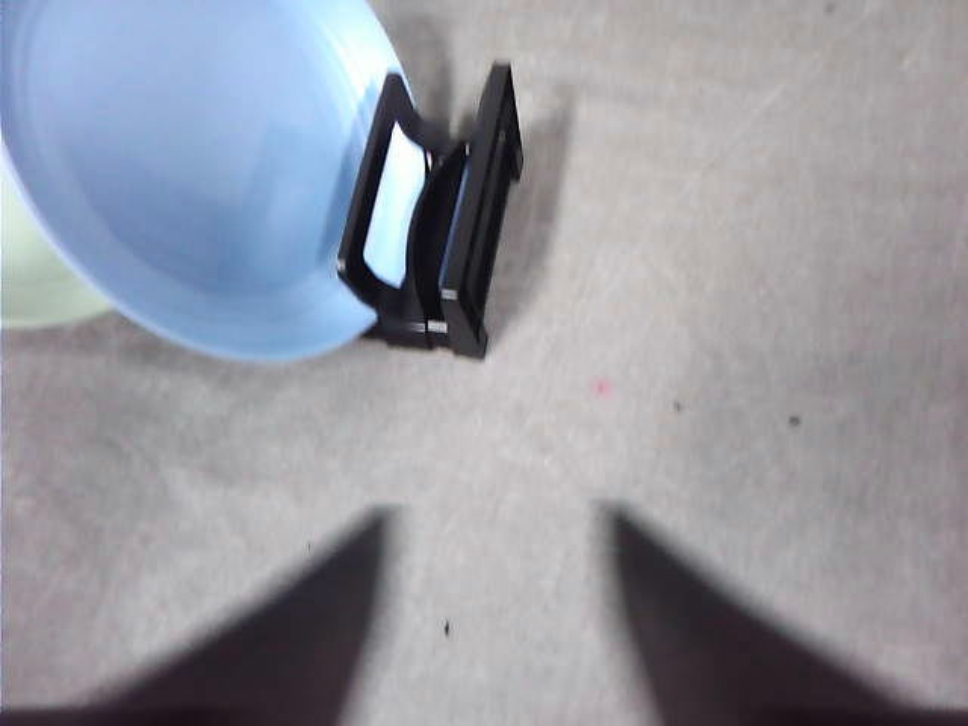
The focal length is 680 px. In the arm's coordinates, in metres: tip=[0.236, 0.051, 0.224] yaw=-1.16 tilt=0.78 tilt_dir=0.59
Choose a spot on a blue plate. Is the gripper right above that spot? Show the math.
Blue plate: pixel (186, 135)
Where the gripper would land: (571, 599)
Offset right in the image ≈ -0.152 m
Offset up in the image ≈ 0.183 m
Image right, in the arm's axes = (cos(yaw), sin(yaw)) = (cos(-1.16), sin(-1.16)) = (0.399, -0.917)
Image up, in the arm's axes = (-sin(yaw), cos(yaw)) = (0.917, 0.399)
Move = offset right × image right + offset up × image up = -0.152 × (0.399, -0.917) + 0.183 × (0.917, 0.399) = (0.107, 0.212) m
Target = tip + move = (0.236, 0.051) + (0.107, 0.212) = (0.343, 0.263) m
Distance to move = √(0.107² + 0.212²) = 0.237 m
Lined up (within 0.02 m)? 0.237 ≥ 0.02, so no
